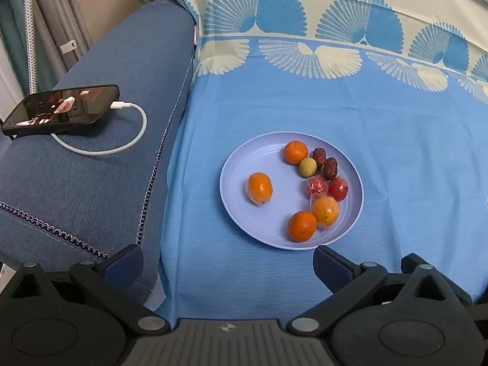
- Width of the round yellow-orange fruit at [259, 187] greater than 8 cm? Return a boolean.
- False
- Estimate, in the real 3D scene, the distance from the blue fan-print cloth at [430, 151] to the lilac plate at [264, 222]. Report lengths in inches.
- 14.2 in.
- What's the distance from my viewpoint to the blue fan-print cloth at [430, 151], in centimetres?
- 39.0 cm.
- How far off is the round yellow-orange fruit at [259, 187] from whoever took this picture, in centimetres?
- 33.9 cm.
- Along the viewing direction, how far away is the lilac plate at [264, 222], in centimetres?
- 33.7 cm.
